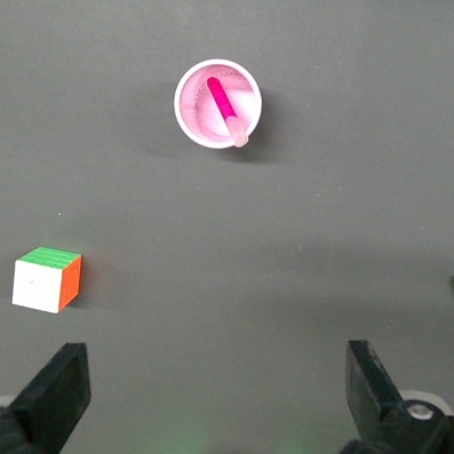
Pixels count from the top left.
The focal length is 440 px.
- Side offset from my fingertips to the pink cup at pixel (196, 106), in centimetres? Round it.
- left by 5 cm
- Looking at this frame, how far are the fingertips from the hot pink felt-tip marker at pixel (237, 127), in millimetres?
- 323 mm
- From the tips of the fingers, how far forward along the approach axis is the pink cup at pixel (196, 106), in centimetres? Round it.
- 40 cm
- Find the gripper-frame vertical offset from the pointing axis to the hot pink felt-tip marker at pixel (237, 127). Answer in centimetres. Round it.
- up by 11 cm
